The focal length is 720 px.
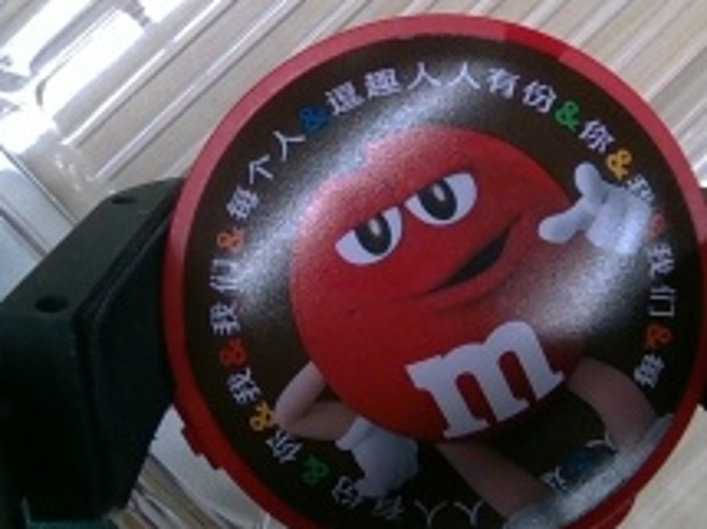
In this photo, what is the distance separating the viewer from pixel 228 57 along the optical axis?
0.16 metres

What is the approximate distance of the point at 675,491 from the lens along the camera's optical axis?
168 mm

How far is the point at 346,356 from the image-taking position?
2.87 inches

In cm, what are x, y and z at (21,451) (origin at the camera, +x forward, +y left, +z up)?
(7.1, 3.2, -1.8)

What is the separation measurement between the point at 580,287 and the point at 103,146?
0.12 m

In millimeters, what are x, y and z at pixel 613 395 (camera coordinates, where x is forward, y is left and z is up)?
(74, -27, -14)

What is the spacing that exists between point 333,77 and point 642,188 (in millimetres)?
34

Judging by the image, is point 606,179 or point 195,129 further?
point 195,129

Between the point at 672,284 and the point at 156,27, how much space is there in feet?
0.42

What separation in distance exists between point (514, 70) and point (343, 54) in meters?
0.02

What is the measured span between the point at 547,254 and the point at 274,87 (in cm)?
3.3

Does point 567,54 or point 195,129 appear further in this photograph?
point 195,129

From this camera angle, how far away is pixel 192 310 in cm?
7.5

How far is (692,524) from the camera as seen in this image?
168mm

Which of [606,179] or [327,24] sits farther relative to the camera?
[327,24]

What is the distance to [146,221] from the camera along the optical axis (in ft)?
0.28

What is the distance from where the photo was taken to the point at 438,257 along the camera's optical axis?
2.82 inches

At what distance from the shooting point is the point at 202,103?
6.28 inches

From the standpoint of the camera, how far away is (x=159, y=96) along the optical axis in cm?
15.9

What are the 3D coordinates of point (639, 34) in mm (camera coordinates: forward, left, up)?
(163, -67, 54)

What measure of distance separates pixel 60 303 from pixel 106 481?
0.059 ft
